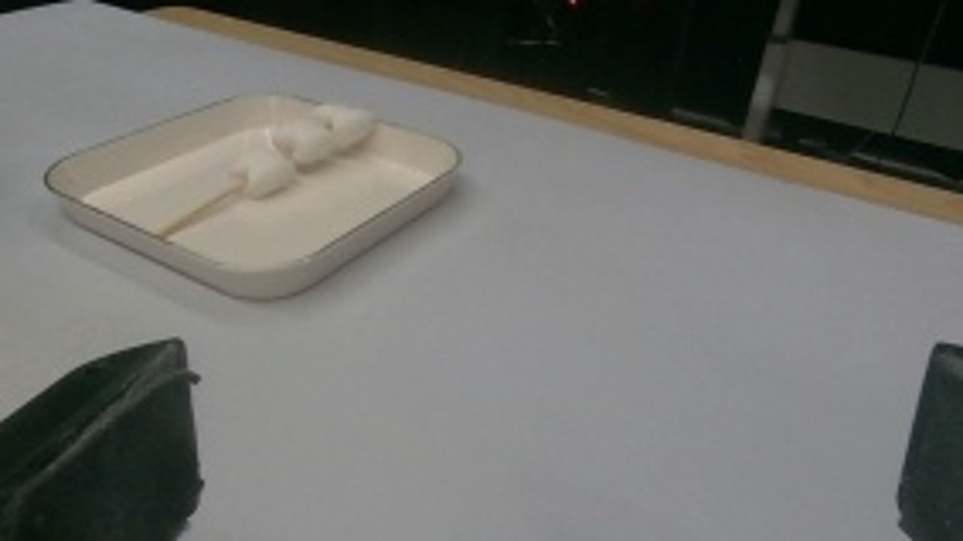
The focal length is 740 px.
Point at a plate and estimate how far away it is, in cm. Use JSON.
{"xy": [267, 280], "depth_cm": 27.7}
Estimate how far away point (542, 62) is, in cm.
191.4
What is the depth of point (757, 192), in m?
0.39
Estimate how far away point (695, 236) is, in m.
0.34
